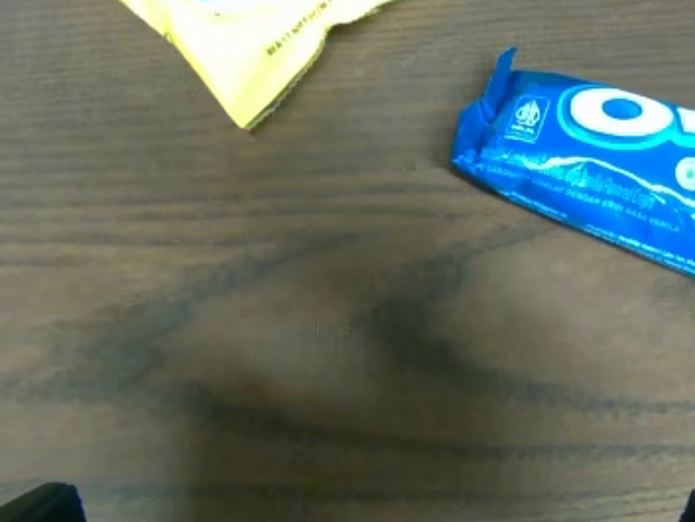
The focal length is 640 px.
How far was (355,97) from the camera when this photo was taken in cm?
24.0

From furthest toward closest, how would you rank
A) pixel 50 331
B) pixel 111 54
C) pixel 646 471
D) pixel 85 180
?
pixel 111 54, pixel 85 180, pixel 50 331, pixel 646 471

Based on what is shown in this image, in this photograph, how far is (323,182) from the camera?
0.23 metres

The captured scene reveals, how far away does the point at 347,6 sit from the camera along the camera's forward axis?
23.5 centimetres

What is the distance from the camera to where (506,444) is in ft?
0.62

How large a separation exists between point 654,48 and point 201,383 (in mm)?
208

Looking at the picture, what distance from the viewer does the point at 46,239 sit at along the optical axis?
22.2 cm

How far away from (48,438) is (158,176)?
0.09m

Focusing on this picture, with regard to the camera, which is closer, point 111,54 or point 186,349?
point 186,349

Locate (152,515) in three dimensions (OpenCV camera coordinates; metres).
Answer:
(-0.057, 0.075, 0.186)

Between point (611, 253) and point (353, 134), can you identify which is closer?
point (611, 253)

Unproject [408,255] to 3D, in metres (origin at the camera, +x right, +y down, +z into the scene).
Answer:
(0.021, -0.002, 0.215)

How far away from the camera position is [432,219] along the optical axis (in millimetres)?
219

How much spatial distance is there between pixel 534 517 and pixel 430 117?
140 millimetres

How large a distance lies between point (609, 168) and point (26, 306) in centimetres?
18.8

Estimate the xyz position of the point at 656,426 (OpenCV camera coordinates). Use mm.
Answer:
(95, 51, 189)

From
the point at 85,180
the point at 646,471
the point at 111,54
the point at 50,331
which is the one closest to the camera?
the point at 646,471

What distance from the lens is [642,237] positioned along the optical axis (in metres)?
0.19

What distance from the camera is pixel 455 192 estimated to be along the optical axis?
0.22m

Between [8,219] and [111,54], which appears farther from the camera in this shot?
[111,54]

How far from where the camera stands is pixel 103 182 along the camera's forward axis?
0.23 metres

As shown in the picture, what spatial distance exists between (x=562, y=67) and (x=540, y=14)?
26mm

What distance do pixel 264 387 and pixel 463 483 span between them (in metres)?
0.07
